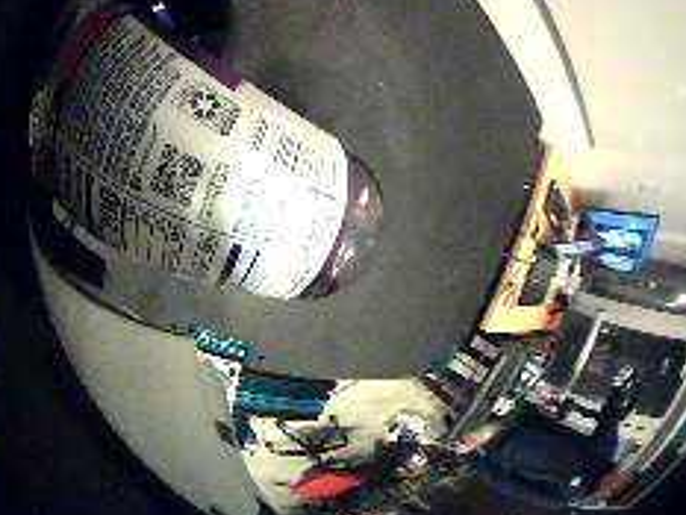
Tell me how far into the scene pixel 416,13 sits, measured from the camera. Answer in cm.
Around 23.4 cm.

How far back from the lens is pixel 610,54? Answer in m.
Pixel 610,54 sits about 0.107 m away.

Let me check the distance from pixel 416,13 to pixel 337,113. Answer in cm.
Somewhere around 27.7 cm.

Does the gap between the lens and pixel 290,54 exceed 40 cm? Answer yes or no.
No

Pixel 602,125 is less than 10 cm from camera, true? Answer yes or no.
No

